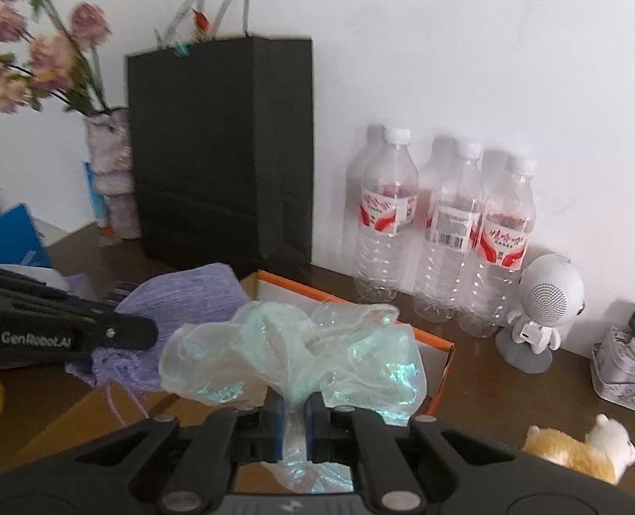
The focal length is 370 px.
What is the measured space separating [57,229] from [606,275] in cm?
139.5

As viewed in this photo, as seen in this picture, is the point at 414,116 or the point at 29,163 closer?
the point at 414,116

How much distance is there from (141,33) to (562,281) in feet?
2.389

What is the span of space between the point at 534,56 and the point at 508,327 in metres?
0.334

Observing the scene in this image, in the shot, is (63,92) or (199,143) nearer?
(199,143)

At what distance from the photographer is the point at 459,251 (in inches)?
16.00

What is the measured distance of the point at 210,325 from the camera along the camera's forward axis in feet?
0.455

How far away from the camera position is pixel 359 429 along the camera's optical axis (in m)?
0.081

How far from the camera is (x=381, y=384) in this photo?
0.132m

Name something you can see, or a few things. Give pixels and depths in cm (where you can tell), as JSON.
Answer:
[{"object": "iridescent sheer cloth", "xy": [293, 358], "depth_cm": 12.6}, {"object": "plush toy", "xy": [579, 448], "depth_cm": 23.3}, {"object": "tin", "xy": [629, 378]}]

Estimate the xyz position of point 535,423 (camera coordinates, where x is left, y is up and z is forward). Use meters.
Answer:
(-0.238, -0.168, 0.322)

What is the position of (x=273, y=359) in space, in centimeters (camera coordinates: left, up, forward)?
(1.5, -3.6, 12.7)

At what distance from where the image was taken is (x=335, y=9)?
39.0 centimetres

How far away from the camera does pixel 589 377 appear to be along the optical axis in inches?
14.80

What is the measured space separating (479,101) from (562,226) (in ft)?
0.573

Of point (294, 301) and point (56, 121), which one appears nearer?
point (294, 301)

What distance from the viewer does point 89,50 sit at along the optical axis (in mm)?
407

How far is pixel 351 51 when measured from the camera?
41.0 centimetres
